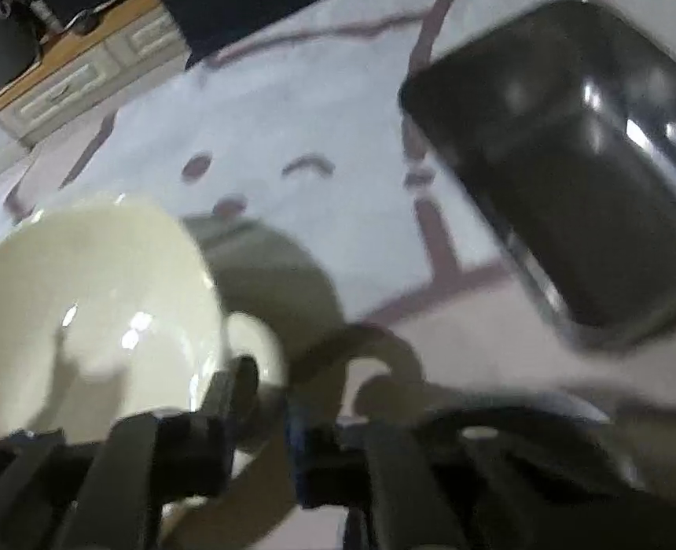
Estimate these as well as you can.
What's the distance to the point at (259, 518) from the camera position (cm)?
The depth is 20.9 centimetres.
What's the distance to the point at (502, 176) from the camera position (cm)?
The depth is 24.6 centimetres.
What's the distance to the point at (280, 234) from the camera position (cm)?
The depth is 27.7 centimetres.
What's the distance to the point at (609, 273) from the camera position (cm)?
The depth is 20.9 centimetres.
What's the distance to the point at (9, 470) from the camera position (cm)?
The depth is 7.0 centimetres.
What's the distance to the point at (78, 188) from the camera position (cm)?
The depth is 35.8 centimetres.
